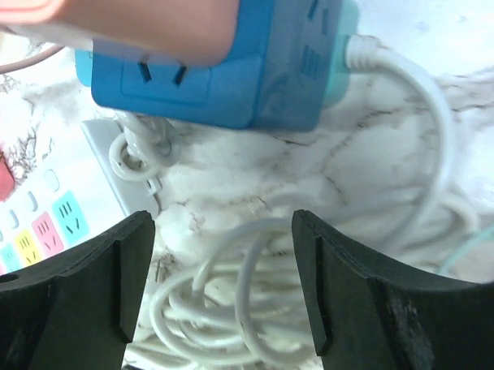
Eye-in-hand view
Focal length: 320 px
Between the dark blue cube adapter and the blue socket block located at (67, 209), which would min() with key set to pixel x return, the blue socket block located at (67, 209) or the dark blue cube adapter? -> the blue socket block
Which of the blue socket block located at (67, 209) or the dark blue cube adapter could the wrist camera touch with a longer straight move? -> the blue socket block
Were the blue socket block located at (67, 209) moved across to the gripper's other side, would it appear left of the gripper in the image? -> no
